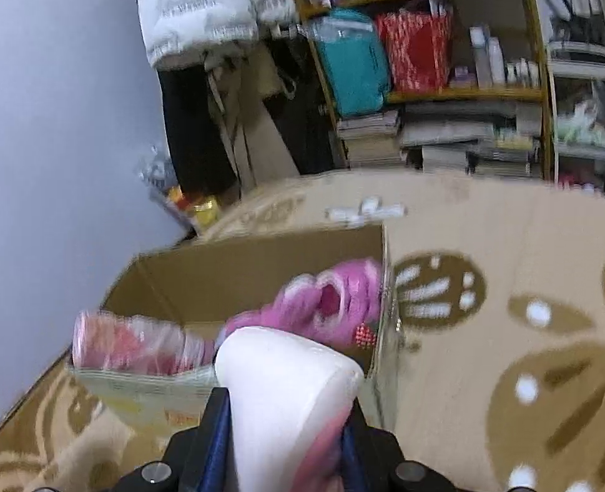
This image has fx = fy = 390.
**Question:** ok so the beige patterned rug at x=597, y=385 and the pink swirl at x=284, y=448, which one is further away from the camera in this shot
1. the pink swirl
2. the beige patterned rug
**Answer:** 2.

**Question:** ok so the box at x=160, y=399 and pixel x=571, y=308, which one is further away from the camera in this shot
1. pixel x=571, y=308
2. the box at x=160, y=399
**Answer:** 1.

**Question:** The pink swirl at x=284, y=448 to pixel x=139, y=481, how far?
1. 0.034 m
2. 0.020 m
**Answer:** 1.

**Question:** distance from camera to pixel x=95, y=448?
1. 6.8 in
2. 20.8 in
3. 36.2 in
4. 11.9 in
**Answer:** 4.

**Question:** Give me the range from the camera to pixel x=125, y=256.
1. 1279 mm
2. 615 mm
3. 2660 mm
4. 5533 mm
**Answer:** 1.

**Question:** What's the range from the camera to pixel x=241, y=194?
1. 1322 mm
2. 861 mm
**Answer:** 1.

